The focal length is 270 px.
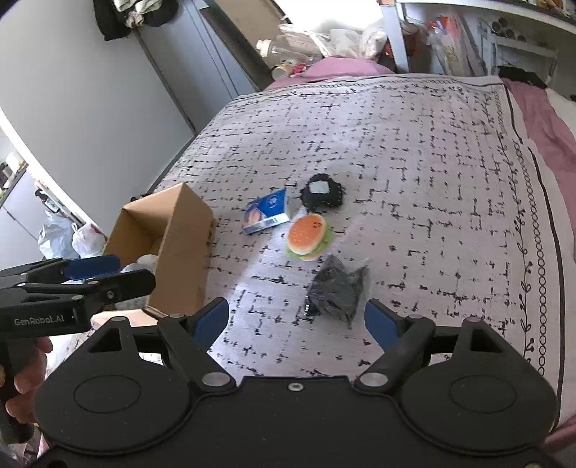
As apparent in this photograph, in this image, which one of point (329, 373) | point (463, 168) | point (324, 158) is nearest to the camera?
point (329, 373)

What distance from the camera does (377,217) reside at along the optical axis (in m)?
0.320

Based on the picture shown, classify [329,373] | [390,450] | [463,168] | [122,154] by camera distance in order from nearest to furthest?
1. [390,450]
2. [329,373]
3. [463,168]
4. [122,154]

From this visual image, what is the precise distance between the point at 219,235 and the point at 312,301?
223mm

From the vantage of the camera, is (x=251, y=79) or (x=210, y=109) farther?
(x=210, y=109)

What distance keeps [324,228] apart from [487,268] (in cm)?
19.3

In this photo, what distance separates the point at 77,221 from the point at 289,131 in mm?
1450

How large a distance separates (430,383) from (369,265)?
24.3 centimetres

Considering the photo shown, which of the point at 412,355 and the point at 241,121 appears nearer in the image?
the point at 412,355

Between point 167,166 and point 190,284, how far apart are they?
1.516 meters

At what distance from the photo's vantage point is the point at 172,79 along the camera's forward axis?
53.80 inches

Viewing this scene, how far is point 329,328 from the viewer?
261 mm

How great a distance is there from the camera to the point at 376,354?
9.02 inches

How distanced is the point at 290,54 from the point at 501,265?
92.5 cm

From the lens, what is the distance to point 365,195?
348 mm

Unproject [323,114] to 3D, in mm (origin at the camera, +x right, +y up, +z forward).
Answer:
(59, 260, 527)

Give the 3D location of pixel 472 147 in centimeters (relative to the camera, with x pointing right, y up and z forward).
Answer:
(27.7, 14.1, 33.8)

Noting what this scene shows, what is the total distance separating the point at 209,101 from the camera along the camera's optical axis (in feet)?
4.757

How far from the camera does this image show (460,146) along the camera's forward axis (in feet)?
1.140

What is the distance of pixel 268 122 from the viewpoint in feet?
1.887

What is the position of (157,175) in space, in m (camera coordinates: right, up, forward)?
(-0.882, 0.389, 1.522)

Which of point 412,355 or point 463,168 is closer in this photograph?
point 412,355

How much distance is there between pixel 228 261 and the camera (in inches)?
14.73
